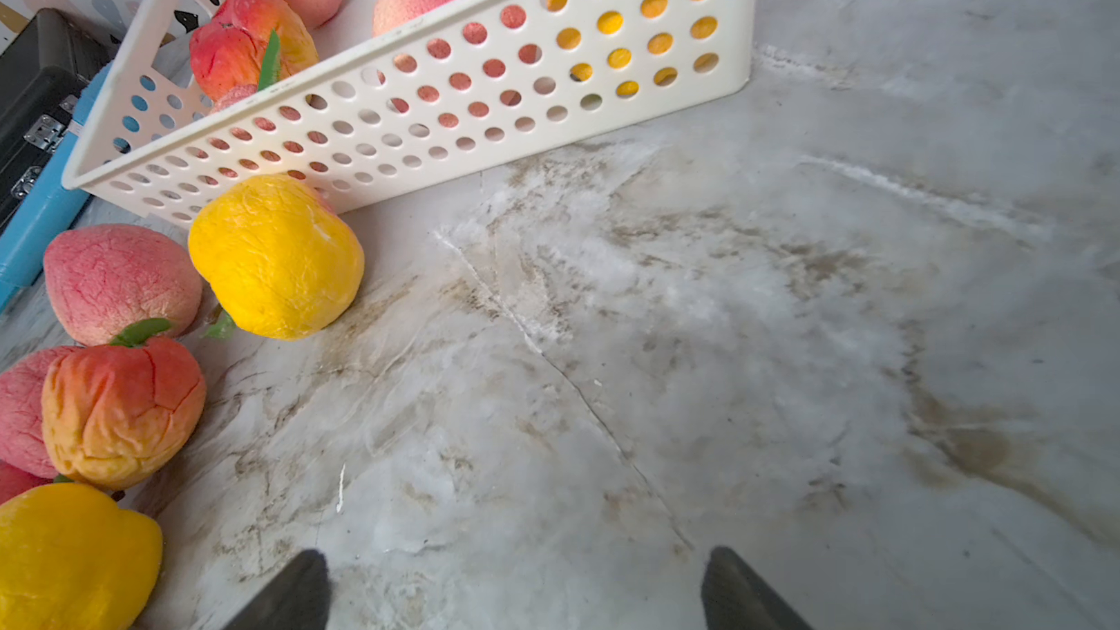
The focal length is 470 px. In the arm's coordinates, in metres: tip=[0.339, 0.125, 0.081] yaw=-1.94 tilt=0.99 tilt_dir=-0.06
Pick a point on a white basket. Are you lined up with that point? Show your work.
White basket: pixel (367, 128)
Spot straight below the gripper: (605, 567)
Offset right in the picture: about -0.077 m
Offset up in the picture: about 0.158 m
Picture right, in the arm's axes = (cos(yaw), sin(yaw)) = (cos(-1.94), sin(-1.94)) = (-0.361, -0.933)
Picture up, in the arm's axes = (-sin(yaw), cos(yaw)) = (0.933, -0.361)
Move = offset right * picture right + offset up * picture up = -0.077 * (-0.361, -0.933) + 0.158 * (0.933, -0.361) = (0.175, 0.015) m
Goal = tip + move = (0.339, 0.125) + (0.175, 0.015) = (0.514, 0.140) m
Length of the move = sqrt(0.175^2 + 0.015^2) = 0.176 m
Lined up (within 0.02 m)? 0.176 >= 0.02, so no
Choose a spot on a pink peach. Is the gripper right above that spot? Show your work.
Pink peach: pixel (12, 402)
Spot straight below the gripper: (605, 567)
Offset right in the picture: about -0.268 m
Offset up in the picture: about 0.064 m
Picture right, in the arm's axes = (cos(yaw), sin(yaw)) = (cos(-1.94), sin(-1.94)) = (-0.361, -0.933)
Picture up, in the arm's axes = (-sin(yaw), cos(yaw)) = (0.933, -0.361)
Move = offset right * picture right + offset up * picture up = -0.268 * (-0.361, -0.933) + 0.064 * (0.933, -0.361) = (0.156, 0.227) m
Goal = tip + move = (0.339, 0.125) + (0.156, 0.227) = (0.495, 0.352) m
Length of the move = sqrt(0.156^2 + 0.227^2) = 0.275 m
Lined up (within 0.02 m)? 0.275 >= 0.02, so no
